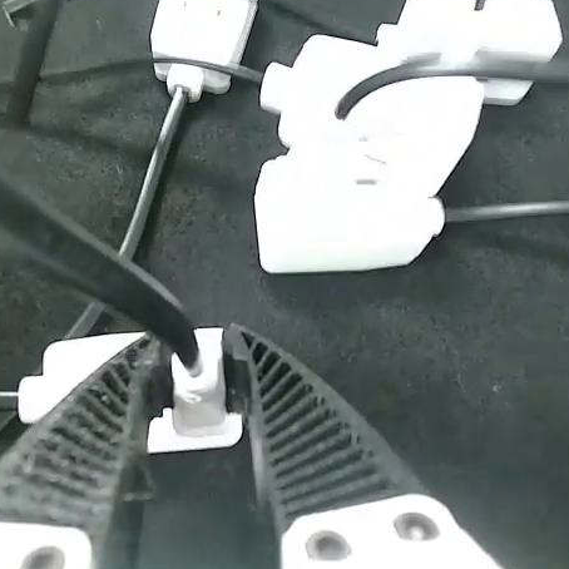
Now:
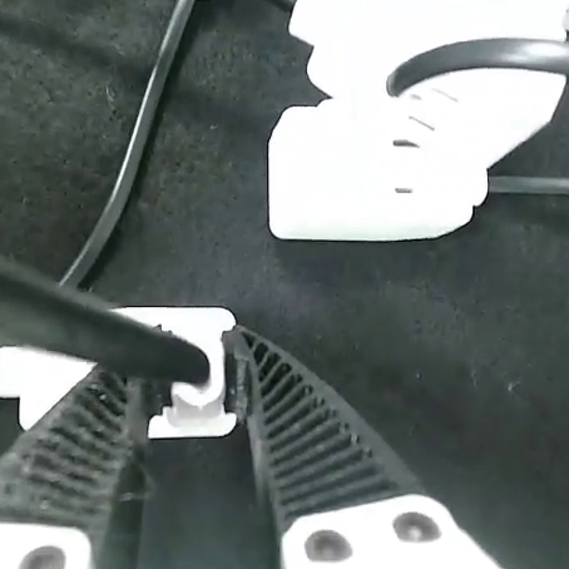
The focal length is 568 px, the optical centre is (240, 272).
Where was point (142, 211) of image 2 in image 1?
[150, 258]
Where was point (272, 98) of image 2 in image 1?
[254, 165]
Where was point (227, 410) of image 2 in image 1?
[229, 411]
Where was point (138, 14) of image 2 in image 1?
[141, 111]
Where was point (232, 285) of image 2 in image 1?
[232, 315]
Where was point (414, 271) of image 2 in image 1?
[391, 293]
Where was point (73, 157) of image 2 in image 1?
[90, 220]
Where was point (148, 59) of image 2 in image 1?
[150, 142]
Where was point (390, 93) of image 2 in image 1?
[338, 116]
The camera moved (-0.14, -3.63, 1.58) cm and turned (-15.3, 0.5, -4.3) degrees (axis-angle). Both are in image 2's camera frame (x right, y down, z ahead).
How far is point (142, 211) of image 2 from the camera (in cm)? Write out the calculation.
Match in image 1: (150, 258)
Lens distortion: small
Without the rotation = (150, 258) rotated by (15.3, -0.5, 4.3) degrees = (148, 94)
Parallax in y = 94 - 211 = -117 px
Pixels from centre = 94 - 272 = -178 px
Depth = (focal length * move down - pixels from centre * move ahead) / parallax = (568 * (-3.63) - (-178) * 1.58) / (-117) = (-2061.84 - (-281.24)) / (-117) = -1780.6 / (-117) = 15.2 cm
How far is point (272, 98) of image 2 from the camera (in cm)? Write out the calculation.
Match in image 1: (254, 165)
Lens distortion: small
Without the rotation = (254, 165) rotated by (15.3, -0.5, 4.3) degrees = (265, -3)
Parallax in y = -3 - 98 = -101 px
Pixels from centre = -3 - 272 = -275 px
Depth = (focal length * move down - pixels from centre * move ahead) / parallax = (568 * (-3.63) - (-275) * 1.58) / (-101) = (-2061.84 - (-434.5)) / (-101) = -1627.34 / (-101) = 16.1 cm
